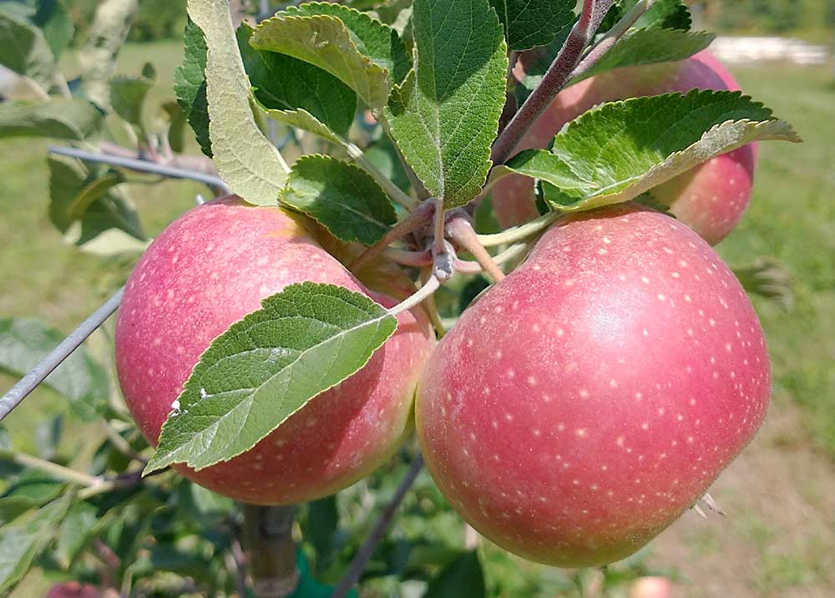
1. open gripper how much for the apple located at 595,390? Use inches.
3.1 inches, roughly.
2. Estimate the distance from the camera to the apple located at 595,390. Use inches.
Its depth is about 9.9 inches.
